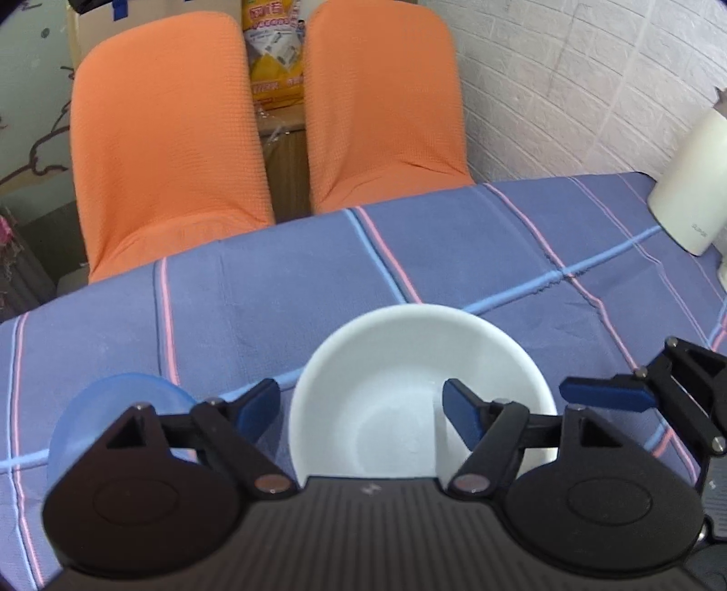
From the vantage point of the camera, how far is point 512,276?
0.809ft

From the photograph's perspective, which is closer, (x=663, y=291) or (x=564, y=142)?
(x=663, y=291)

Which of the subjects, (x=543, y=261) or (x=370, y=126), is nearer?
(x=543, y=261)

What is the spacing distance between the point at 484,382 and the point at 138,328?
8.18 inches

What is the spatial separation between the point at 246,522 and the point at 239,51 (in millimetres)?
615

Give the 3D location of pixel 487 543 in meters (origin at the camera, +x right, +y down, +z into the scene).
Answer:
(0.019, 0.040, 0.043)

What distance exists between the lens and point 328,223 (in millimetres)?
253

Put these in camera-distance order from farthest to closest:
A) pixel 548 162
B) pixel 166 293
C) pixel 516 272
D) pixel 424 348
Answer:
pixel 548 162 > pixel 516 272 > pixel 166 293 > pixel 424 348

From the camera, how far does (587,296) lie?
9.73 inches

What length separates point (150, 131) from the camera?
0.429 meters

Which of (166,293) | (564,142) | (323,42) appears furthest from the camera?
(564,142)

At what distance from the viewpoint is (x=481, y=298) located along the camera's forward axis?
9.05 inches

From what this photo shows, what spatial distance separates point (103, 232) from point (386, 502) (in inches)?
26.81

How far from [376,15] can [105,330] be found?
700 mm

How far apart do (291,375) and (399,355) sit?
0.065m

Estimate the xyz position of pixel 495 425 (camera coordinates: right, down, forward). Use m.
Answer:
(0.033, 0.034, 0.085)

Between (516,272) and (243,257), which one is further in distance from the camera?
(516,272)

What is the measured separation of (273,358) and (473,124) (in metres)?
0.916

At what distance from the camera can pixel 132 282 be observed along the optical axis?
0.653ft

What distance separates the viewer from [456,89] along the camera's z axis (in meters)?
0.655

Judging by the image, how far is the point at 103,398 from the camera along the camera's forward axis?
12.0 centimetres

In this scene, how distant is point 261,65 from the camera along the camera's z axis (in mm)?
705

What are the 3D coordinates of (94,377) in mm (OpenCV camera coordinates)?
(-177, 47, 155)
